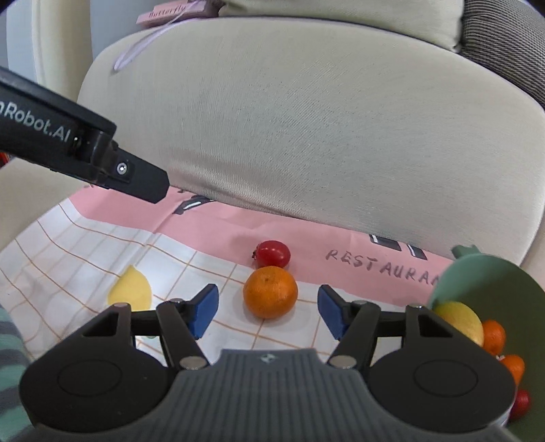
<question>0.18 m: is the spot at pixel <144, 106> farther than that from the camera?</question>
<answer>Yes</answer>
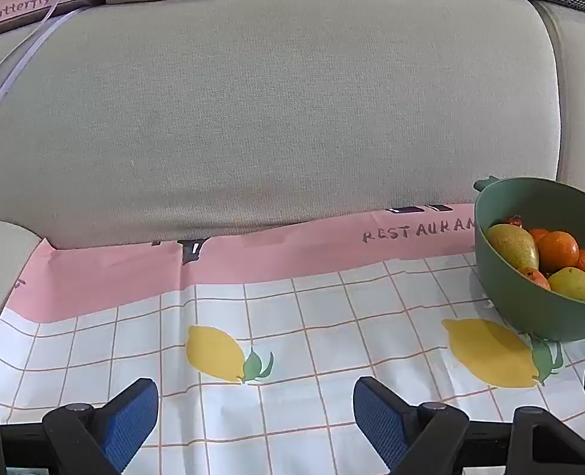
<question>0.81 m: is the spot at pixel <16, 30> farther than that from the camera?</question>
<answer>No</answer>
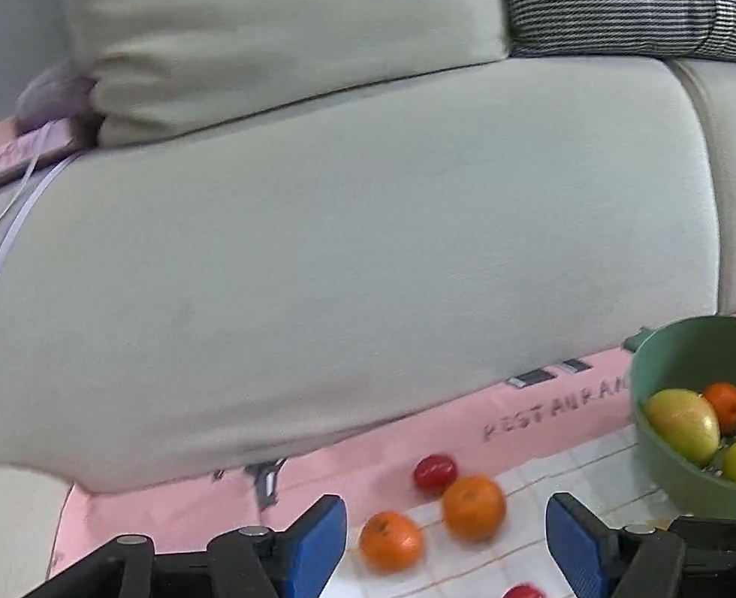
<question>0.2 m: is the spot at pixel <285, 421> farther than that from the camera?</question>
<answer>Yes</answer>
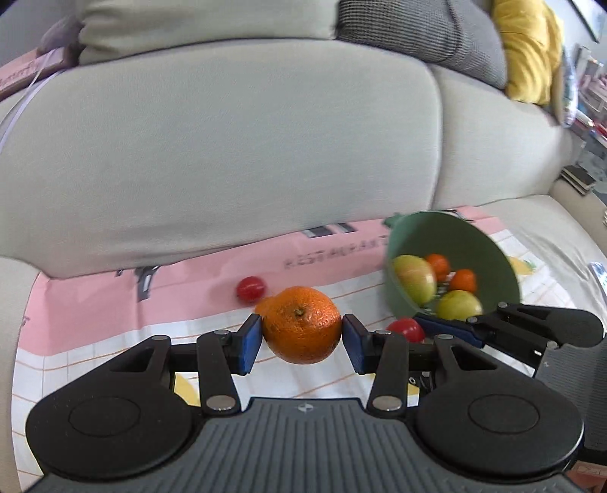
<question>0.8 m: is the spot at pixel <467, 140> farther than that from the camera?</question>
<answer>No</answer>
